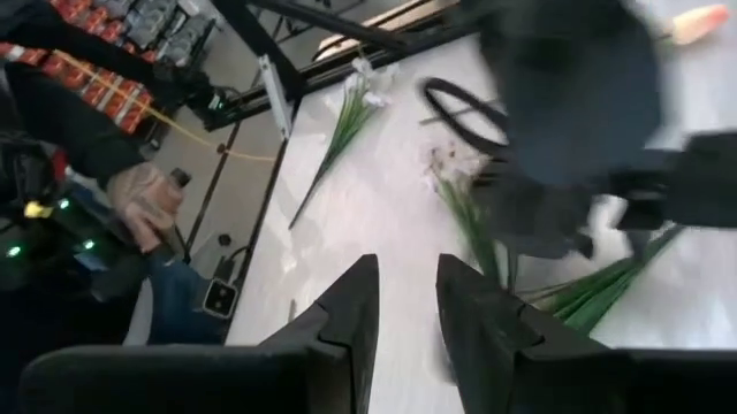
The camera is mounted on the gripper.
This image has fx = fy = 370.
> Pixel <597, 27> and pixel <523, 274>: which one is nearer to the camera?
Pixel <597, 27>
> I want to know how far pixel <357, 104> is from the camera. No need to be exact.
About 23 inches
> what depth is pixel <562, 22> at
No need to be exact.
About 5 inches
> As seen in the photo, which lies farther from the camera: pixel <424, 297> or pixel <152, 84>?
Pixel <152, 84>
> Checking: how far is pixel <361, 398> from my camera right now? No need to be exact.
About 3 inches
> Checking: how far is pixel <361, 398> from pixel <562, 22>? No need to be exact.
About 6 inches
